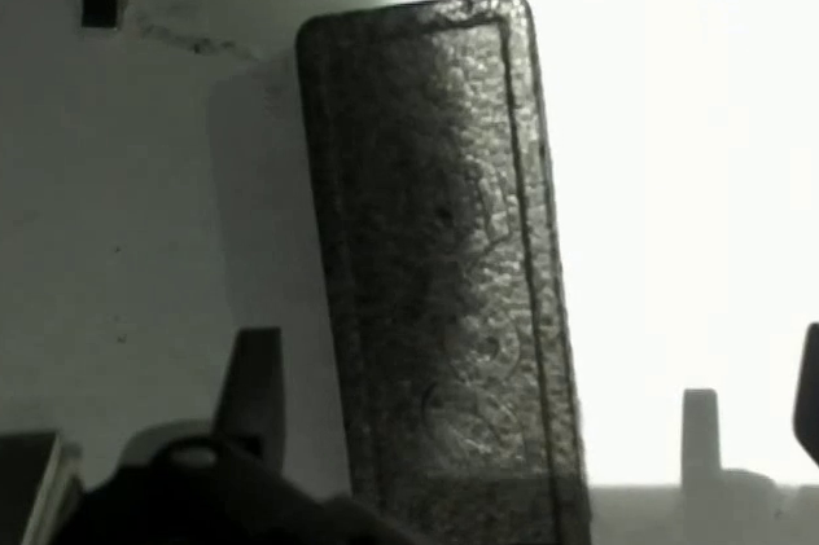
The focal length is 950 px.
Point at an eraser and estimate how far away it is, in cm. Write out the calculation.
Location: (441, 276)
Edges: (328, 297), (560, 269)
Apparent span = √((560 − 328)² + (297 − 269)²) = 234 px
Actual span ≈ 5.2 cm
Depth = focal length × actual span ÷ apparent span = 950 × 5.2 ÷ 234 = 21.1 cm
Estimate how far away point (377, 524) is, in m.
0.094
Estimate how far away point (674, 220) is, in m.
0.216
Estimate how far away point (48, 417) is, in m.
0.249
